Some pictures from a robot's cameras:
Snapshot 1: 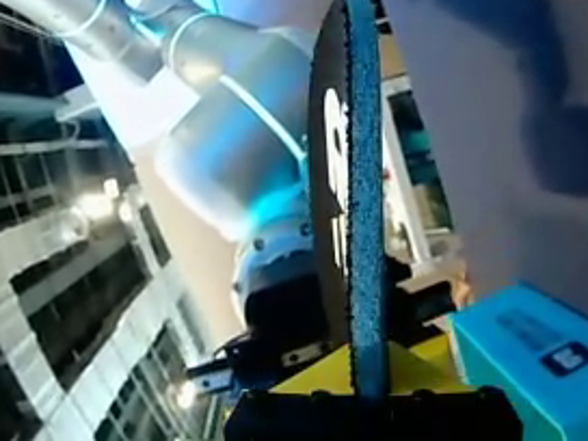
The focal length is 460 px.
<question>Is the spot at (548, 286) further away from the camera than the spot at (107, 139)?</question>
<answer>no</answer>
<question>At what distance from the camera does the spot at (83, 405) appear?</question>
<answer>approx. 4.7 meters</answer>
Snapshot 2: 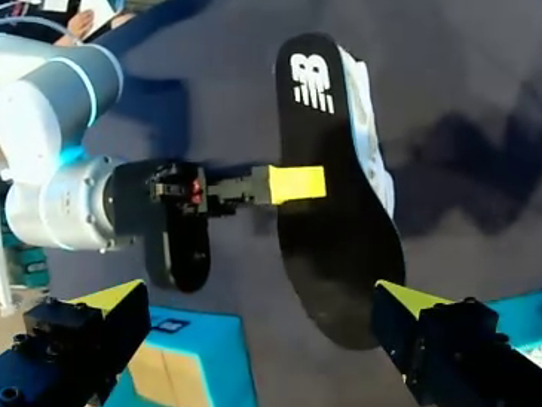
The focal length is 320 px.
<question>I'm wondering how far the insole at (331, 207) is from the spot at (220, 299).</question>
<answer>approx. 0.4 meters</answer>
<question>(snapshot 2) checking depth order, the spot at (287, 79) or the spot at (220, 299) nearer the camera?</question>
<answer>the spot at (287, 79)</answer>
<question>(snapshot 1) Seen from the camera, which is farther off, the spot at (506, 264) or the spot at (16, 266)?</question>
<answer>the spot at (16, 266)</answer>
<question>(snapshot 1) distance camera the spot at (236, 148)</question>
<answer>approx. 0.4 meters</answer>
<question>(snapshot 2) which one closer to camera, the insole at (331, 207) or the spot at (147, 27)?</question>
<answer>the insole at (331, 207)</answer>
